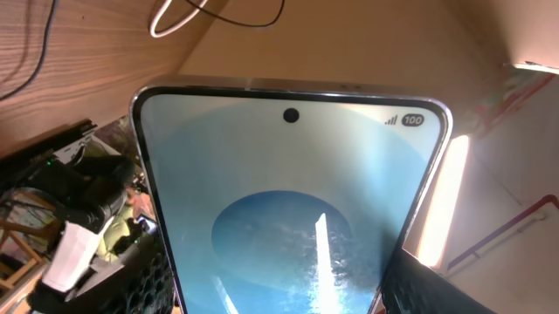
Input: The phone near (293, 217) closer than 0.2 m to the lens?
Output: Yep.
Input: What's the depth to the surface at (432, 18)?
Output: About 0.801 m.
